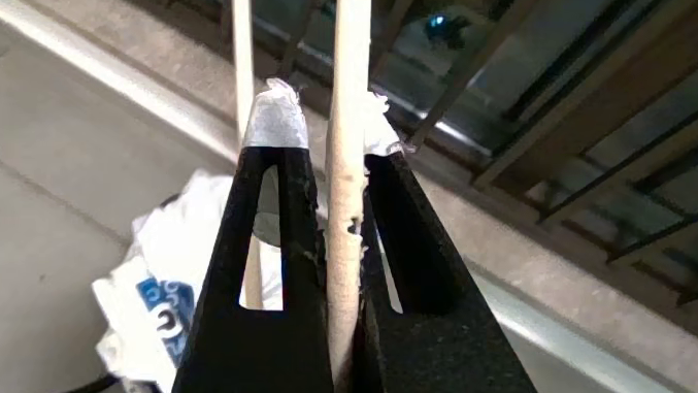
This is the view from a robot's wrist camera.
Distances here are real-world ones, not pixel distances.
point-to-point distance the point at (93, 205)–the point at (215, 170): 26 centimeters
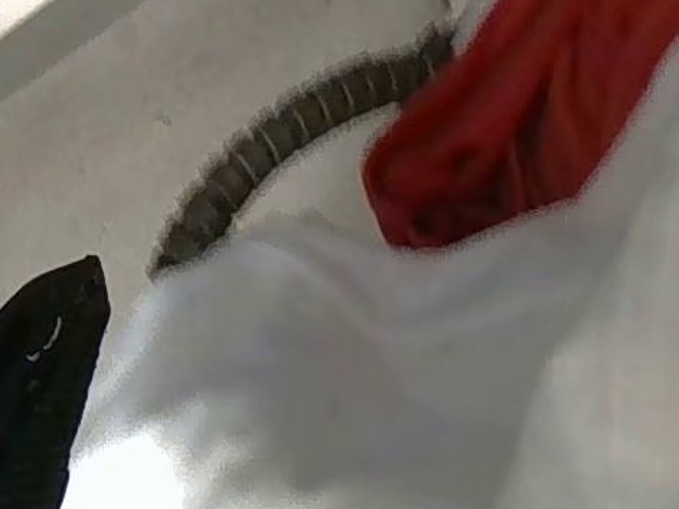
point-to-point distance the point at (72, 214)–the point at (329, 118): 51 centimeters
